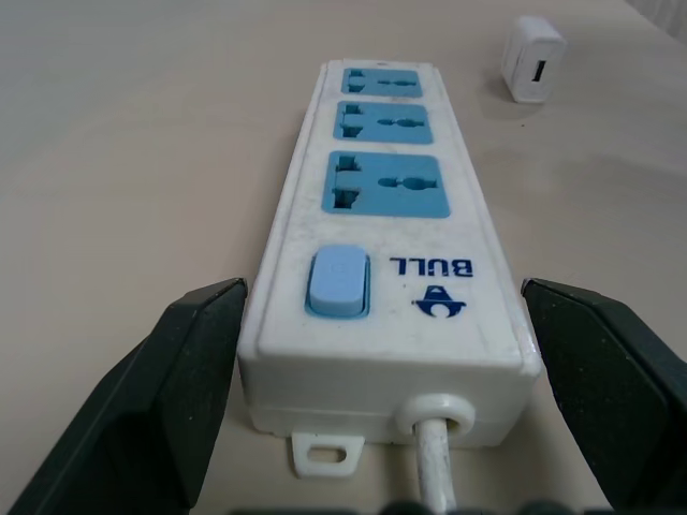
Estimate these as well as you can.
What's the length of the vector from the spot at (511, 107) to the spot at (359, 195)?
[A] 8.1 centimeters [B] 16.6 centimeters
B
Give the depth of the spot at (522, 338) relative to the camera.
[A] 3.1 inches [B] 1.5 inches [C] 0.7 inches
A
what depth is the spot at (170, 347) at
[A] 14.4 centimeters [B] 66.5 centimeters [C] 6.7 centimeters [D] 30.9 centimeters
C
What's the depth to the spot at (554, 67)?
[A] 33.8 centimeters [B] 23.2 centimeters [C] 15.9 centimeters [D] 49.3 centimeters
B
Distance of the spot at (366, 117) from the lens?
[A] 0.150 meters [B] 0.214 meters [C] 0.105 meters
A
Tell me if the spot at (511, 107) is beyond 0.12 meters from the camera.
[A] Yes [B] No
A
